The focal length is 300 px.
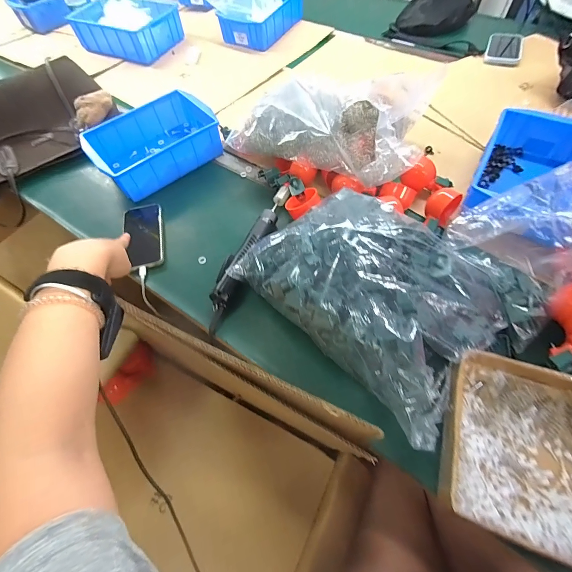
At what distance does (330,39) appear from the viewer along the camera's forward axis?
0.914 m

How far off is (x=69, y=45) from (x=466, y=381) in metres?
1.415

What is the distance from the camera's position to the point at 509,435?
370 mm

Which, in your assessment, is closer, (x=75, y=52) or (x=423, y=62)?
(x=423, y=62)

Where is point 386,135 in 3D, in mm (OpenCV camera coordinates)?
(176, -264, 531)

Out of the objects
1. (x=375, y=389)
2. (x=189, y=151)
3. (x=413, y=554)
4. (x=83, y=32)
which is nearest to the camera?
(x=375, y=389)

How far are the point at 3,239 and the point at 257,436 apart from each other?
0.952 m

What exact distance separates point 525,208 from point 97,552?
1.840 feet

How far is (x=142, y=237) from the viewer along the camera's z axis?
24.10 inches

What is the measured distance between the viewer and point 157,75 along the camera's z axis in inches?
34.85

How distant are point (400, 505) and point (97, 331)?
539 millimetres

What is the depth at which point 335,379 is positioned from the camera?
16.97 inches

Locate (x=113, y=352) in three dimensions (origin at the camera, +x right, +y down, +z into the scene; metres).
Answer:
(-0.256, 0.099, 0.450)

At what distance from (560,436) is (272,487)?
0.396 m

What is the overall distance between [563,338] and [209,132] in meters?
0.697

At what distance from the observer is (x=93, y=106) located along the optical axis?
68.9cm

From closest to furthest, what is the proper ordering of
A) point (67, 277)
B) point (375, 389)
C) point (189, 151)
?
point (67, 277)
point (375, 389)
point (189, 151)

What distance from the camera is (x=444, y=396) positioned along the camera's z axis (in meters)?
0.389

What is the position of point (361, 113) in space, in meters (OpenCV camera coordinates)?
(0.147, -0.337, 0.590)

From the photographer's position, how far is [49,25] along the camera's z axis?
1051 mm

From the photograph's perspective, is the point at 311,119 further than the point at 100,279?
Yes

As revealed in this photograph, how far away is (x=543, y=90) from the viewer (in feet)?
2.348
